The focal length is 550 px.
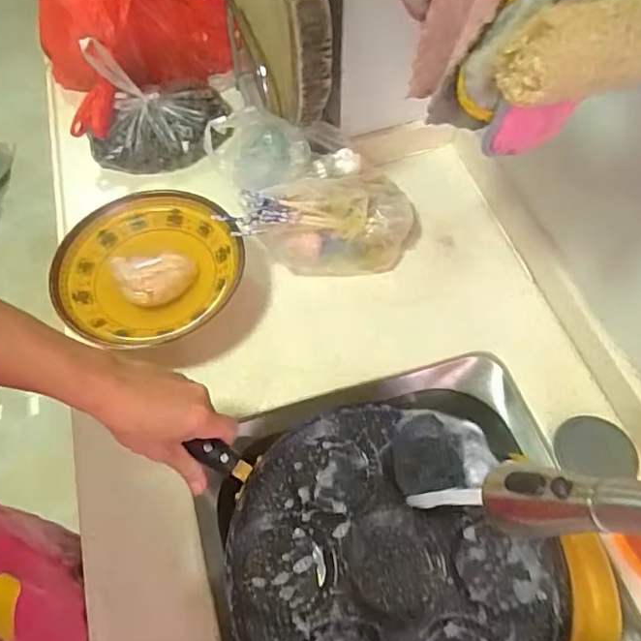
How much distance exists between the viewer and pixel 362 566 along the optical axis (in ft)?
1.704

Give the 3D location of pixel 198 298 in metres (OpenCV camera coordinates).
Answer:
(-0.151, -0.027, 0.677)

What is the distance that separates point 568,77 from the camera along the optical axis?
32.0cm

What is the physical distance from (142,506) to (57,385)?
21.5cm

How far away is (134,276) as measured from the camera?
682 mm

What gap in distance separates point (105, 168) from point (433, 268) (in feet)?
1.727

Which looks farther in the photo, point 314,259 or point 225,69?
point 225,69

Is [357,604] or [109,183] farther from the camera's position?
[109,183]

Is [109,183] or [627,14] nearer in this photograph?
[627,14]

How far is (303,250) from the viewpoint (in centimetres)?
72.5

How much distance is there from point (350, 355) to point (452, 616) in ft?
0.981

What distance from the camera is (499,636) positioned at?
0.497m

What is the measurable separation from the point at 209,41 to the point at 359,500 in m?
0.770

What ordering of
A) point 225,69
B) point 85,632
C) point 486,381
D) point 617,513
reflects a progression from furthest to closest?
point 225,69
point 486,381
point 85,632
point 617,513

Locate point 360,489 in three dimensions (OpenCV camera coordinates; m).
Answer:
(0.040, 0.168, 0.552)

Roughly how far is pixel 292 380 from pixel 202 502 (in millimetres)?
175

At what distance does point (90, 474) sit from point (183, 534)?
0.126 m

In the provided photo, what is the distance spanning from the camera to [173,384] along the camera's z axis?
1.551ft

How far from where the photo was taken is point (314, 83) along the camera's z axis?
0.629 metres

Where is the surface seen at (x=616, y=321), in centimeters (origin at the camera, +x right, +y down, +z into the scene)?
(32.9, 0.2, 63.2)

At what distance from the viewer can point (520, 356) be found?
26.85 inches

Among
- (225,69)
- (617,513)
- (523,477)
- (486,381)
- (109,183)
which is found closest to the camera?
(617,513)

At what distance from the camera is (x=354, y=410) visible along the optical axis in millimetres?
581
